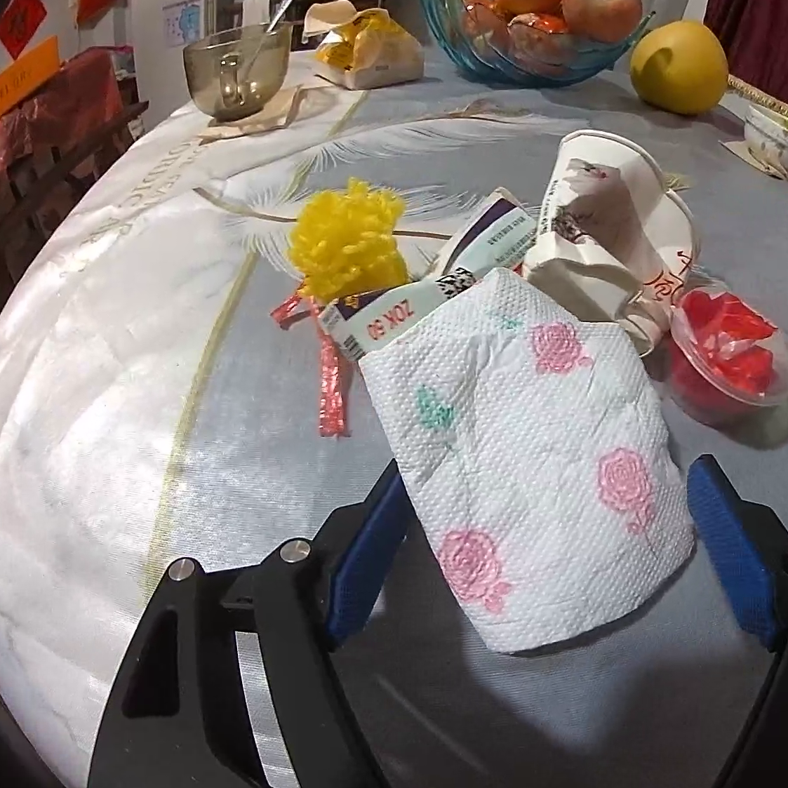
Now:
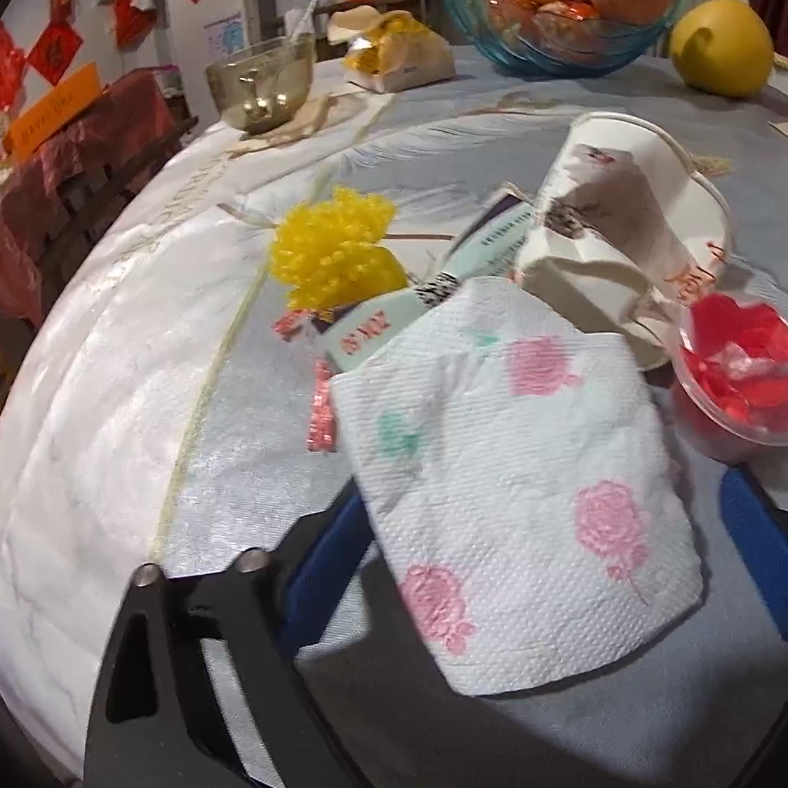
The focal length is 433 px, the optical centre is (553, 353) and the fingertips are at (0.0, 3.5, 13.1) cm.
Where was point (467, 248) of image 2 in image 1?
[474, 246]
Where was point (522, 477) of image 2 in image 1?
[549, 445]
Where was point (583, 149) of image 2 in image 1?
[578, 164]
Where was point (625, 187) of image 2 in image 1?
[614, 199]
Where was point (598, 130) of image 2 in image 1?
[588, 147]
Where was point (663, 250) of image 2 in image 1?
[641, 256]
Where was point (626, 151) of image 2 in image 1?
[616, 167]
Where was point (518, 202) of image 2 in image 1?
[513, 207]
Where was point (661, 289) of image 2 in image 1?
[642, 291]
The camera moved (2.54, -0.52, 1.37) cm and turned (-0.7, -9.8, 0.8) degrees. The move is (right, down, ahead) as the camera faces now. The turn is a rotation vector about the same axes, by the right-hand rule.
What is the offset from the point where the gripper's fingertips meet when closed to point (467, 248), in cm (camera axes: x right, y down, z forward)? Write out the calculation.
Match in image 1: (474, 246)
Lens distortion: small
With the camera's turn undone = (474, 246) rotated by (0.7, 9.8, -0.8) degrees = (547, 243)
Parallax in x = 547 - 467 = 80 px
Pixels from centre = 547 - 553 = -6 px
Depth = (focal length · move right - pixels from centre · move ahead) / parallax = (433 · 2.54 - (-6) · 1.37) / 80 = (1099.82 - (-8.22)) / 80 = 1108.04 / 80 = 13.9 cm
Right of the camera = (x - centre x) · depth / focal length = (467 - 553) · 13.9 / 433 = -2.8 cm
Down from the camera = (y - centre y) · depth / focal length = (248 - 353) · 13.9 / 433 = -3.4 cm
Offset = (right, down, depth) - fingertips = (-2.8, -3.4, 13.9) - (0.0, 3.5, 13.1) = (-2.8, -6.9, 0.8) cm
Between the fingers? no
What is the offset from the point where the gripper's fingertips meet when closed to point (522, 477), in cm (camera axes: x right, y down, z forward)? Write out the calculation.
Match in image 1: (549, 445)
Lens distortion: small
With the camera's turn undone = (549, 445) rotated by (0.7, 9.8, -0.8) degrees = (625, 440)
Parallax in x = 625 - 522 = 103 px
Pixels from centre = 625 - 553 = 72 px
Depth = (focal length · move right - pixels from centre · move ahead) / parallax = (433 · 2.54 - 72 · 1.37) / 103 = (1099.82 - 98.64) / 103 = 1001.18 / 103 = 9.7 cm
Right of the camera = (x - centre x) · depth / focal length = (522 - 553) · 9.7 / 433 = -0.7 cm
Down from the camera = (y - centre y) · depth / focal length = (477 - 353) · 9.7 / 433 = 2.8 cm
Offset = (right, down, depth) - fingertips = (-0.7, 2.8, 9.7) - (0.0, 3.5, 13.1) = (-0.7, -0.7, -3.4) cm
Between the fingers? maybe
